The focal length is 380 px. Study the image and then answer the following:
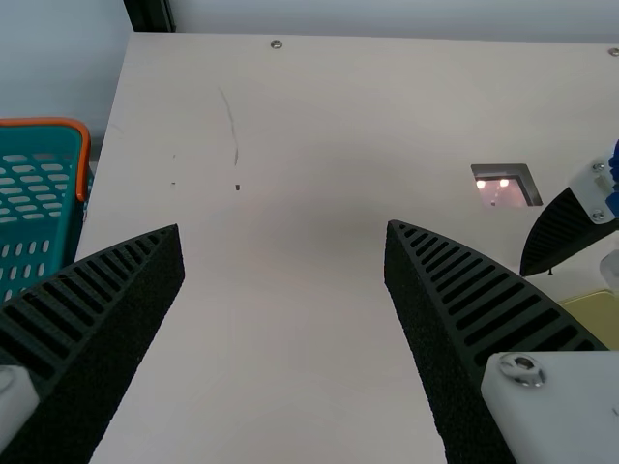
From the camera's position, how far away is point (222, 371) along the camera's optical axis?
267 mm

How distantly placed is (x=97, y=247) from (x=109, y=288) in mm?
236

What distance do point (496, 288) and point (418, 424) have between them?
0.21m

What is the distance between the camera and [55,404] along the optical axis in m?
0.07

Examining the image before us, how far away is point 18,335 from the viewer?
77 millimetres

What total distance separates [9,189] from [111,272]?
489 mm

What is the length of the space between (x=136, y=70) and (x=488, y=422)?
0.44 m

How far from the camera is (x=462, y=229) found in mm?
338

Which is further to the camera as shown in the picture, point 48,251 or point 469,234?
point 48,251

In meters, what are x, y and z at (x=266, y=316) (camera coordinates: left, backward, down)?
(0.033, -0.287, 0.069)

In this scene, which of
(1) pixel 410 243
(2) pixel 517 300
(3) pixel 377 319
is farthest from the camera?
(3) pixel 377 319

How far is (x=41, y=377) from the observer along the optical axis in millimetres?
71

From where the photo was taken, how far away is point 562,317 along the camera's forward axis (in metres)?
0.08

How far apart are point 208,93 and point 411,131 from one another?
0.695ft

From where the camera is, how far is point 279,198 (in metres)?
0.34

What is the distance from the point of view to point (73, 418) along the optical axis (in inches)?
2.98

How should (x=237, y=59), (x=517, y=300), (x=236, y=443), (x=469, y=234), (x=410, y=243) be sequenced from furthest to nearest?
(x=237, y=59) > (x=469, y=234) > (x=236, y=443) > (x=410, y=243) > (x=517, y=300)

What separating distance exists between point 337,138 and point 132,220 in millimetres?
202

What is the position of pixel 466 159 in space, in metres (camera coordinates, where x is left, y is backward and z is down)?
(-0.157, -0.376, -0.067)

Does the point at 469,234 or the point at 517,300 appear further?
the point at 469,234

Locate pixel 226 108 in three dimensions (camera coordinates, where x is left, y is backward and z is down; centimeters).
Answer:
(8.3, -37.8, -11.8)

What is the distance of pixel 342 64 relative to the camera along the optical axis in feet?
1.39

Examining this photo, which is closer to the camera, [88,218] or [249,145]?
[88,218]
